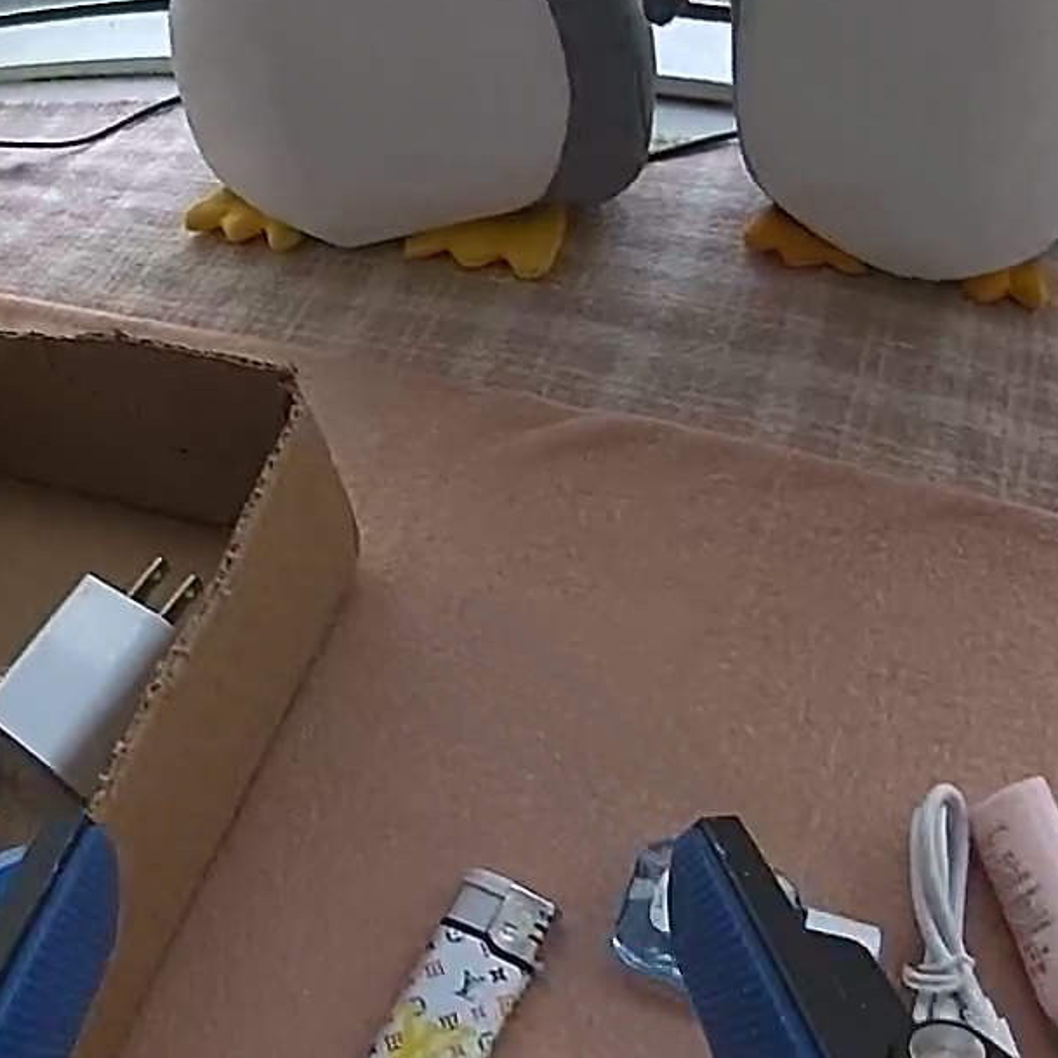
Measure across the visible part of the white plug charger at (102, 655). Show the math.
Real size ≈ 4.6 cm
Edges: (30, 752), (142, 603)
Apparent size = √((142 - 30)² + (752 - 603)²) = 186 px
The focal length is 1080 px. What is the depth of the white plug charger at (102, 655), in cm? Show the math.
Depth = focal length · real size / apparent size = 1080 · 4.6 / 186 = 26.7 cm
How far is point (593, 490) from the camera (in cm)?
29.1
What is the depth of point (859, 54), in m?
0.259
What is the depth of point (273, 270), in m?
0.386
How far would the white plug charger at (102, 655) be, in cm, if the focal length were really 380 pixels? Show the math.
Depth = focal length · real size / apparent size = 380 · 4.6 / 186 = 9.4 cm
